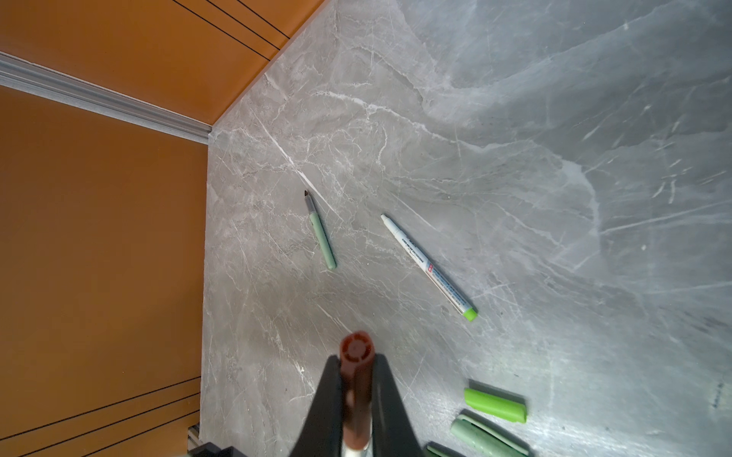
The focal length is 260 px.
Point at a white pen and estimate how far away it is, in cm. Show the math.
Pixel: (451, 292)
Opposite edges: (381, 216), (474, 318)
Apparent span = √((474 − 381)² + (318 − 216)²) = 138 px
True span ≈ 12.8 cm
Depth = focal length × true span / apparent span = 260 × 12.8 / 138 = 24.1 cm
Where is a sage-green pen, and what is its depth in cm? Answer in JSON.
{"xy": [309, 198], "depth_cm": 37.0}
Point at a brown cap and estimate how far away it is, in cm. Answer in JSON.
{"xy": [357, 345], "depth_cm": 8.6}
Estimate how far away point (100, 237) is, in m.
0.555
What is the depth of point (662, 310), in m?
0.151
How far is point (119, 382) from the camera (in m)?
0.547
